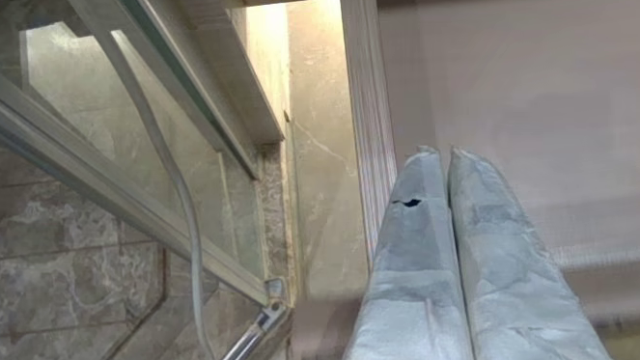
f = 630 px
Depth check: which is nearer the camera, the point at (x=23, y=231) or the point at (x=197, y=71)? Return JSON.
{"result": "point at (x=197, y=71)"}
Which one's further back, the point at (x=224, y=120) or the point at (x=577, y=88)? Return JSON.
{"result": "point at (x=224, y=120)"}
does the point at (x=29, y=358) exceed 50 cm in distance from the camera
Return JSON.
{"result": true}
